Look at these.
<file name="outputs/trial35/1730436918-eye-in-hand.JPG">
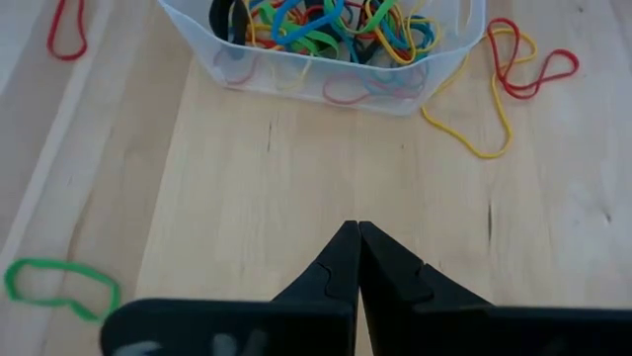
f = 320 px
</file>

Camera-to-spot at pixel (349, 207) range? 0.226 meters.
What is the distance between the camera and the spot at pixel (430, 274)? 0.068 meters.
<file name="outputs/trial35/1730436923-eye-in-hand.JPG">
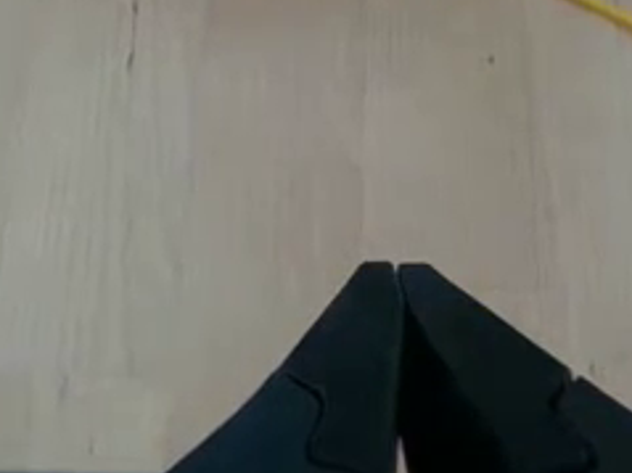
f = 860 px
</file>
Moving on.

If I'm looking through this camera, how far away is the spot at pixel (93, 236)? 0.222 meters.
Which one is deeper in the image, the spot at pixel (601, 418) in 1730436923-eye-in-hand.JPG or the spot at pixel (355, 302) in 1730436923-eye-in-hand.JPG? The spot at pixel (355, 302) in 1730436923-eye-in-hand.JPG.
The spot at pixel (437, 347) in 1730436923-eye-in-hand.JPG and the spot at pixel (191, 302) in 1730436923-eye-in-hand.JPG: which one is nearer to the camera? The spot at pixel (437, 347) in 1730436923-eye-in-hand.JPG.
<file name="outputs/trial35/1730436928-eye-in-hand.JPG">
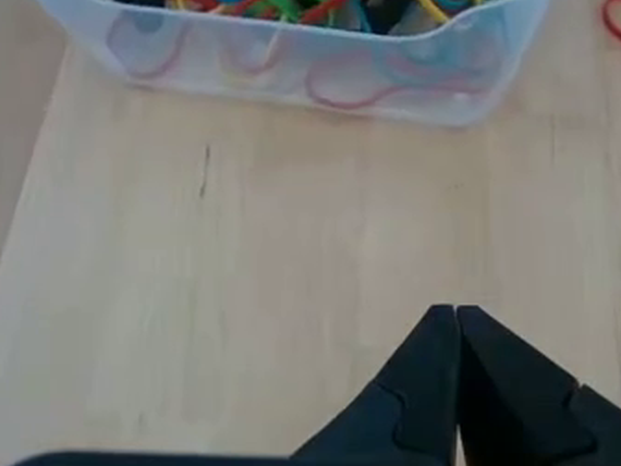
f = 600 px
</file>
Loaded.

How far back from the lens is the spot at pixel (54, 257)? 0.242 meters.
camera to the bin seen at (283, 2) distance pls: 0.247 meters.
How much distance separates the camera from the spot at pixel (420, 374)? 0.076 meters.
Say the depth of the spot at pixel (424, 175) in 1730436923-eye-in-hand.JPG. 0.232 meters.
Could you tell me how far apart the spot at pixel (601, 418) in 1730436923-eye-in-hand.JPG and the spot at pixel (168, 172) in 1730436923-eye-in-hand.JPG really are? 0.173 meters.
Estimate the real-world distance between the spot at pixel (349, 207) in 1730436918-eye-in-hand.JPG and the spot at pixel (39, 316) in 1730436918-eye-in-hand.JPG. 0.209 meters.
